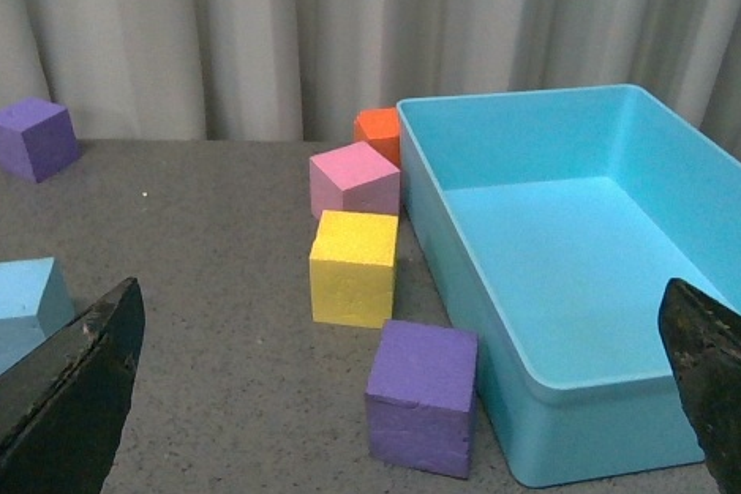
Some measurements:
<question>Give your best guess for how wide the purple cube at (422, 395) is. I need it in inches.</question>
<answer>2.3</answer>
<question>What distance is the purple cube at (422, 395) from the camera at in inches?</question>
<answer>13.5</answer>
